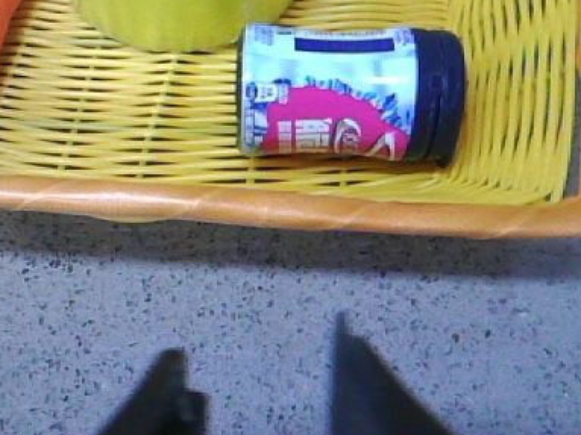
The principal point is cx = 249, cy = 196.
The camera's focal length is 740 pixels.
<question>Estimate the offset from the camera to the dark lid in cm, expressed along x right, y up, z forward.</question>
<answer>[6.4, 3.4, 25.4]</answer>
